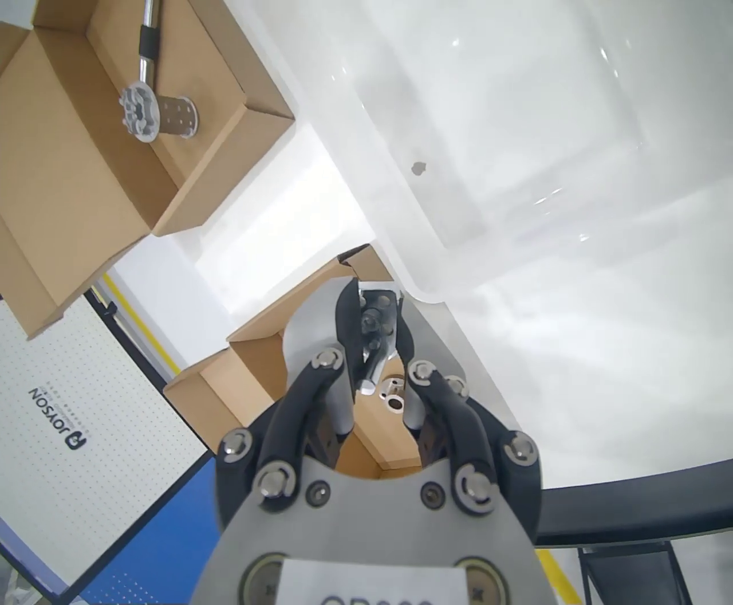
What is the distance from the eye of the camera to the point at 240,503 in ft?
0.206

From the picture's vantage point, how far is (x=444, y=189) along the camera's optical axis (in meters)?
0.241

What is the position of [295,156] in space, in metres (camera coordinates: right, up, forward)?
(-0.060, 0.148, 0.275)

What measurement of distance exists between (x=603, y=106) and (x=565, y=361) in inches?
8.47

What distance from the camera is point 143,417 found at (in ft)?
3.955

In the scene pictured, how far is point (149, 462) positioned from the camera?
1.182 m

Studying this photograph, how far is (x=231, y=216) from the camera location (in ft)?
1.091

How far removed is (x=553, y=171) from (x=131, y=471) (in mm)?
1695

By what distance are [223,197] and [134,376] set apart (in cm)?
133.4

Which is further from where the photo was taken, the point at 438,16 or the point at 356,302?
the point at 438,16

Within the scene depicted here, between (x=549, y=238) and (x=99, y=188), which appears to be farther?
(x=99, y=188)

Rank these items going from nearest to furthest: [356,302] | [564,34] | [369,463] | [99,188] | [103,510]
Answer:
[356,302], [564,34], [99,188], [369,463], [103,510]

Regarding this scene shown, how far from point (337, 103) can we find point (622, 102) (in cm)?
22.0

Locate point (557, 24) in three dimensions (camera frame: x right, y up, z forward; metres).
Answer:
(0.141, 0.195, 0.169)

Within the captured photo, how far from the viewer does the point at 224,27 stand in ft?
0.766

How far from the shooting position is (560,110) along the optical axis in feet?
0.623

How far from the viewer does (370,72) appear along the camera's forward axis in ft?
0.735

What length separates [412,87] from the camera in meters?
0.218

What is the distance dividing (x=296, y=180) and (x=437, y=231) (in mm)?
154

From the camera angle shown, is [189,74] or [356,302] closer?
[356,302]

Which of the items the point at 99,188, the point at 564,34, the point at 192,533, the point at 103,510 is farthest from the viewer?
the point at 192,533

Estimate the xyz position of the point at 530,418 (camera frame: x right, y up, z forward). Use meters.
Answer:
(0.195, -0.128, 0.297)

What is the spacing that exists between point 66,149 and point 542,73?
47.5 centimetres
